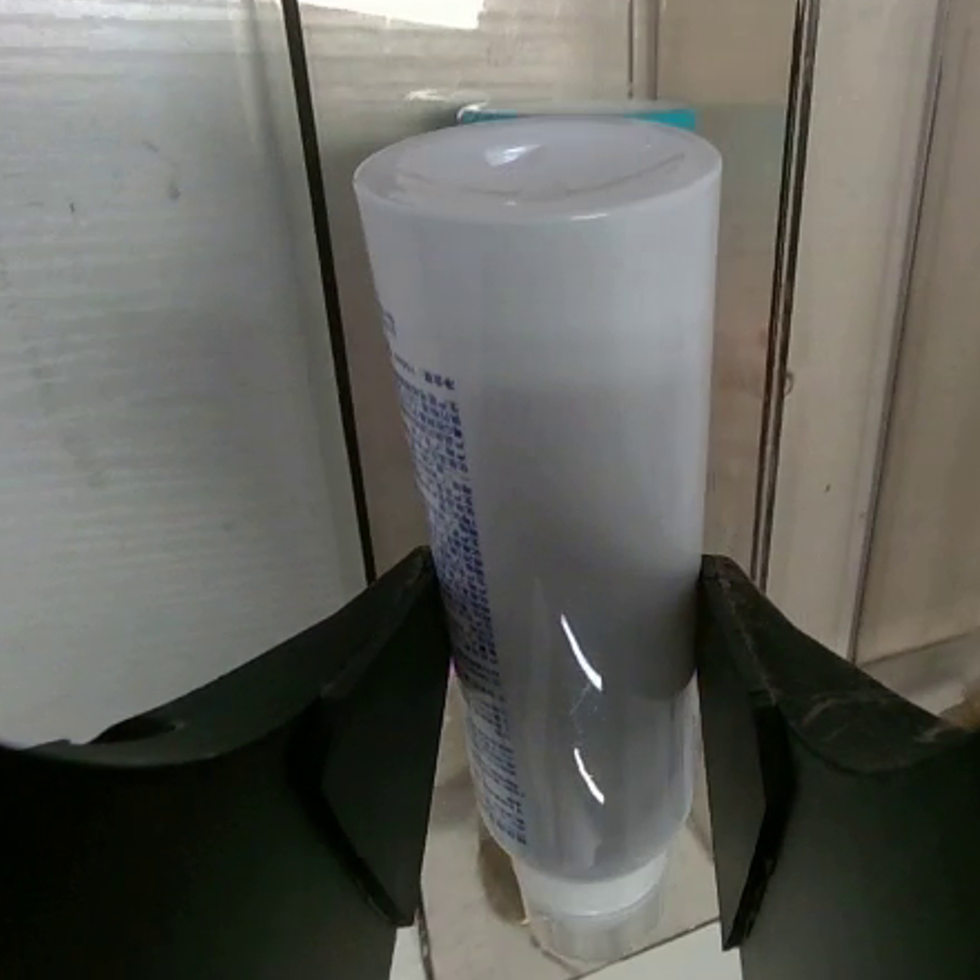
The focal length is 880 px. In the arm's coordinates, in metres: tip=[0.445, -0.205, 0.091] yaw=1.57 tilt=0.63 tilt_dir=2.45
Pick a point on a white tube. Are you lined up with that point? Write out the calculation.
White tube: pixel (544, 444)
Where the gripper would land if it went straight down: (575, 572)
Offset right in the picture ≈ -0.016 m
Offset up in the picture ≈ 0.037 m
Picture right, in the arm's axes = (cos(yaw), sin(yaw)) = (cos(1.57), sin(1.57)) = (0.001, 1.000)
Picture up, in the arm's axes = (-sin(yaw), cos(yaw)) = (-1.000, 0.001)
Move = offset right * picture right + offset up * picture up = -0.016 * (0.001, 1.000) + 0.037 * (-1.000, 0.001) = (-0.037, -0.016) m
Target = tip + move = (0.445, -0.205) + (-0.037, -0.016) = (0.408, -0.221) m
Distance to move = sqrt((-0.037)^2 + (-0.016)^2) = 0.040 m
Lined up (within 0.02 m)? 0.040 >= 0.02, so no
